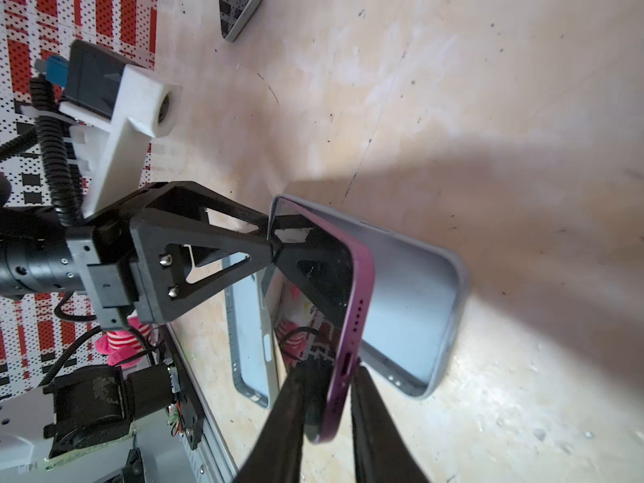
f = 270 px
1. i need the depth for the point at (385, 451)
6.1 cm
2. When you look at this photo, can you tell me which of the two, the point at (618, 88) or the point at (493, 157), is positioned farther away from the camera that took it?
The point at (493, 157)
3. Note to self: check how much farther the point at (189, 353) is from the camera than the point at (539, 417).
31.0 cm
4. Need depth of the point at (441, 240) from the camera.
12.9 cm
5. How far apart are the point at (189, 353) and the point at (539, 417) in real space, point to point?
43.2 cm
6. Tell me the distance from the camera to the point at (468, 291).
12.2 cm
